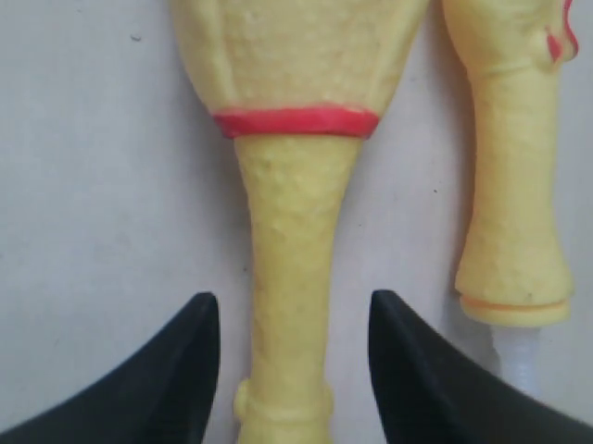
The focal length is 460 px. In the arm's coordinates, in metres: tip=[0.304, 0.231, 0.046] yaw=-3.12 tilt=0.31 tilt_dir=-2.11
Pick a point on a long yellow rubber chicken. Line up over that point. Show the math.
Long yellow rubber chicken: pixel (295, 78)
Where the gripper would land: (284, 306)
Error right in the image ~ 0.000 m
Error up in the image ~ 0.064 m
Image right, in the arm's axes = (cos(yaw), sin(yaw)) = (cos(-3.12), sin(-3.12)) = (-1.000, -0.022)
Image up, in the arm's axes = (-sin(yaw), cos(yaw)) = (0.022, -1.000)
Move = error right * image right + error up * image up = 0.000 * (-1.000, -0.022) + 0.064 * (0.022, -1.000) = (0.001, -0.064) m
New position = tip + move = (0.304, 0.231) + (0.001, -0.064) = (0.305, 0.167) m
Distance to move = sqrt(0.001**2 + (-0.064)**2) = 0.064 m
Already lined up (within 0.02 m)? 0.064 >= 0.02, so no
